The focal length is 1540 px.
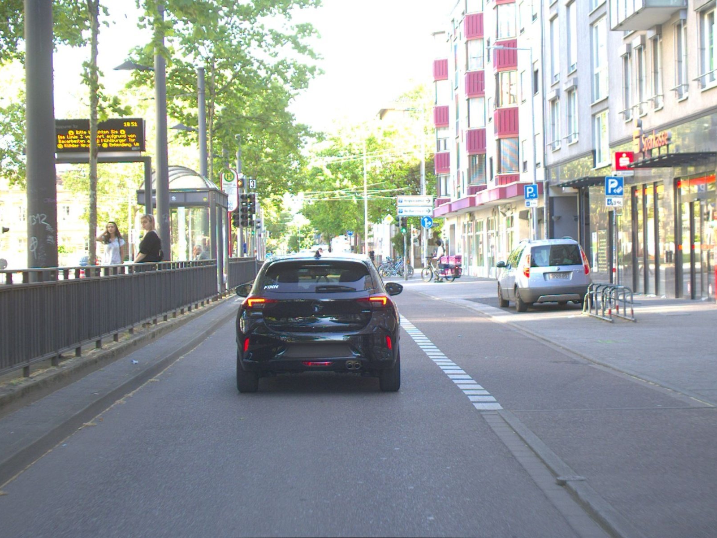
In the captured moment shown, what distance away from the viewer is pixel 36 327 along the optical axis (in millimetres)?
13557

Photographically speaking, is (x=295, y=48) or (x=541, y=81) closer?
(x=295, y=48)

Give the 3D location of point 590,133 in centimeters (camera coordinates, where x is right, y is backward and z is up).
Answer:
(766, -5068, 442)

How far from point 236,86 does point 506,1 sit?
95.3ft

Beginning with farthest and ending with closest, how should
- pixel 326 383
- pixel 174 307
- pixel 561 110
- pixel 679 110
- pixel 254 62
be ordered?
pixel 561 110 → pixel 254 62 → pixel 679 110 → pixel 174 307 → pixel 326 383

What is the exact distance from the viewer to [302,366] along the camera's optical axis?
1473 cm

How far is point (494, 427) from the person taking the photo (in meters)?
13.5

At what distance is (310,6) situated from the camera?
43.3 meters

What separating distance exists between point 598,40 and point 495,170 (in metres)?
27.9

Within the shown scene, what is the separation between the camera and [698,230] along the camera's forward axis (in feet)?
124

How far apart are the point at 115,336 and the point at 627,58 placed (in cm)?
2902

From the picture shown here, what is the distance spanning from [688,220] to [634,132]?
6.52 meters

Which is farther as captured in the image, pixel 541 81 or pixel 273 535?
pixel 541 81

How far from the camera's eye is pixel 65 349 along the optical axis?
1496 cm

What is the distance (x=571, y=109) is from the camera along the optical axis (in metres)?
55.0

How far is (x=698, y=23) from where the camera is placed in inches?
1418

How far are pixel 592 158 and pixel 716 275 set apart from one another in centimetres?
1481

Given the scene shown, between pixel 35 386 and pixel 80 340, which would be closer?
pixel 35 386

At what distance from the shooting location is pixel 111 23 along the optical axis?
2189 cm

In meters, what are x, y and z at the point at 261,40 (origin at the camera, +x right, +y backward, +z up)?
(-2.79, -44.15, 6.53)

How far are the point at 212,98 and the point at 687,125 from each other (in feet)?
44.0

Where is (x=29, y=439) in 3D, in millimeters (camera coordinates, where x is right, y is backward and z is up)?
(-2429, -11319, -1250)

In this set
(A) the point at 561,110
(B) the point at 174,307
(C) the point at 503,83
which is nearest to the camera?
(B) the point at 174,307
